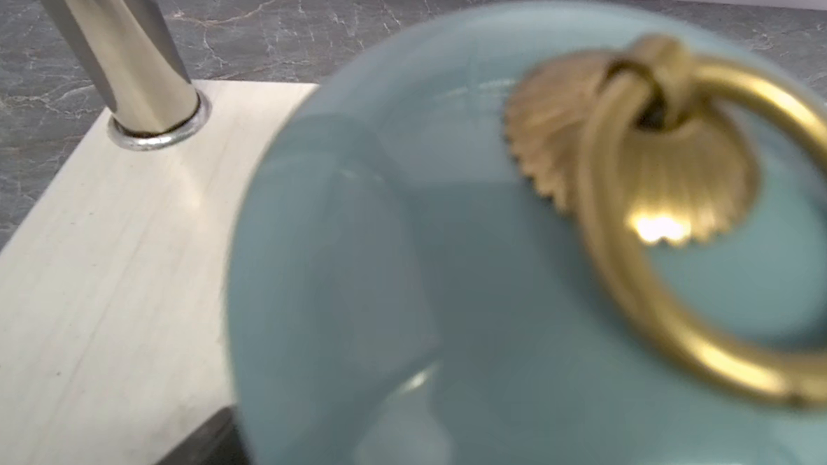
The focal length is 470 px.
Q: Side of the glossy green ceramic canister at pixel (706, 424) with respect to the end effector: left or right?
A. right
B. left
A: A
